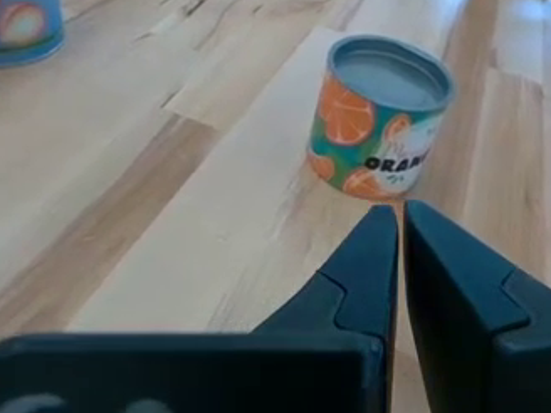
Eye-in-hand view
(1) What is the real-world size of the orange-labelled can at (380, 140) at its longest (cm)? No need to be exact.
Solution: around 9 cm
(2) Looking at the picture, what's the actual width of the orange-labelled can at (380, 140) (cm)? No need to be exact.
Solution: around 6 cm
